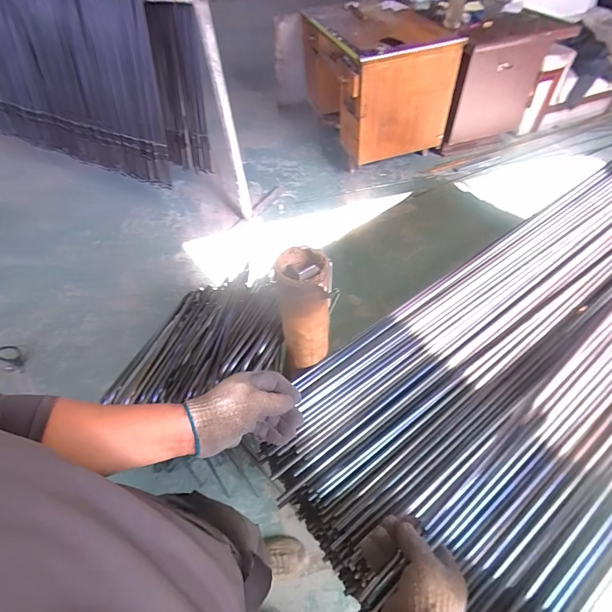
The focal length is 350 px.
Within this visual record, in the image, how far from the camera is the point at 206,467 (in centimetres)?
133.8

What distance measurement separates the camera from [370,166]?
7.986 feet

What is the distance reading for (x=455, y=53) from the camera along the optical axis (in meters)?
2.036

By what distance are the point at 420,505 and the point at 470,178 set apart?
252.4 cm

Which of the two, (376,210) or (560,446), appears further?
(376,210)

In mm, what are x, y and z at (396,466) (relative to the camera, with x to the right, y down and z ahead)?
(151, 268, 584)

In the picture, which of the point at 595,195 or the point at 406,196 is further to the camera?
the point at 406,196

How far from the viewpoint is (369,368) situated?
0.698 m

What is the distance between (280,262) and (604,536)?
0.619 metres

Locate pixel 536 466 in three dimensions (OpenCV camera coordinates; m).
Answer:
(0.379, 0.264, 0.576)

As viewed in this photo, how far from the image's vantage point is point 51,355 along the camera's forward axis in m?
1.743

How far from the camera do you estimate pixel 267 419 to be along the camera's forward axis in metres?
0.518

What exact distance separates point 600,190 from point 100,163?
2.715 metres

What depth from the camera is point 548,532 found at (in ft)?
1.691

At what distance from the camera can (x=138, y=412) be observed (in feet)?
1.335

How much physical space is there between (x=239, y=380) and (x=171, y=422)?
0.094 meters

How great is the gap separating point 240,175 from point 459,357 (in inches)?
67.02

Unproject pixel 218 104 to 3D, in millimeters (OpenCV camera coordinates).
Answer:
(-437, -1006, 1747)

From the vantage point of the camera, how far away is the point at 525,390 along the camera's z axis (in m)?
0.650

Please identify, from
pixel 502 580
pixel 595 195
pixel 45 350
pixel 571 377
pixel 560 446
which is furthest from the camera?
pixel 45 350

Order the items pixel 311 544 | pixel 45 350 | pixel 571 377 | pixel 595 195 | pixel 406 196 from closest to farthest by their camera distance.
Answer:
pixel 571 377 < pixel 595 195 < pixel 311 544 < pixel 45 350 < pixel 406 196

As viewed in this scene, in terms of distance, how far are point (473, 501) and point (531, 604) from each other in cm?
12.9

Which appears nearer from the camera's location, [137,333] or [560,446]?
[560,446]
